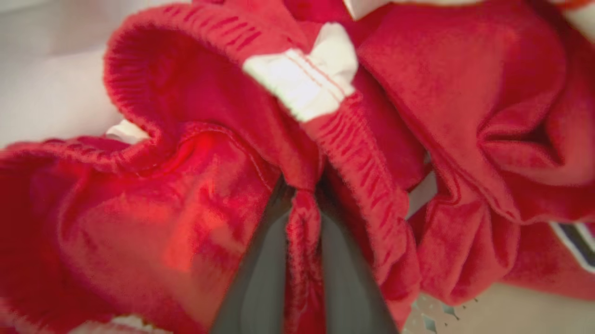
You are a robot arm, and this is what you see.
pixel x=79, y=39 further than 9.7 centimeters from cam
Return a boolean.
true

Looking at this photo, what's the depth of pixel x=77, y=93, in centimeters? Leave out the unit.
16.3

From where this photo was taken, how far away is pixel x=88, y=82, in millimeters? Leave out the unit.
164

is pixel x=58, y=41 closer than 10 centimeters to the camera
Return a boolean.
false

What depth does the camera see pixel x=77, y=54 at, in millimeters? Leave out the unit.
161

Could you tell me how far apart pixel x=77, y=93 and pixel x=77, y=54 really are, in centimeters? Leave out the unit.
3.0

